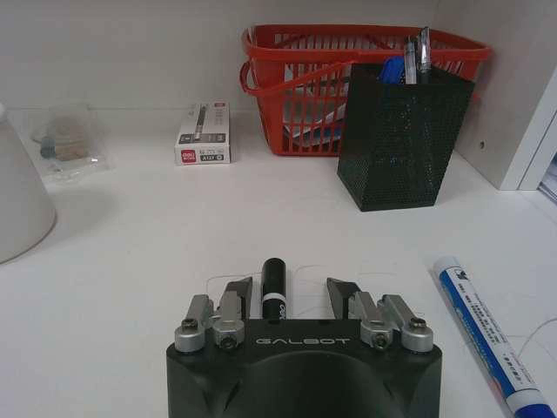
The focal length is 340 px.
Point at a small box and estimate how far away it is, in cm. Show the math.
Position in the image: (204, 135)
Edge pixels: (178, 133), (229, 132)
Span in pixels = sqrt((229 - 178)^2 + (133 - 132)^2) = 51 px
Actual span: about 5.7 cm
Depth = focal length * actual span / span in pixels = 340 * 5.7 / 51 = 38.0 cm
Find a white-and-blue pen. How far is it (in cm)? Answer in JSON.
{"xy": [486, 339], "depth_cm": 18.2}
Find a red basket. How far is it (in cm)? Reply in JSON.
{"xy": [349, 78], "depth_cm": 29.3}
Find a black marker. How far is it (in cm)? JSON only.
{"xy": [272, 287], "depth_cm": 20.9}
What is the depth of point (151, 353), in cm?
18.9
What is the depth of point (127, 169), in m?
0.359
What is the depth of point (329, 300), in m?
0.220
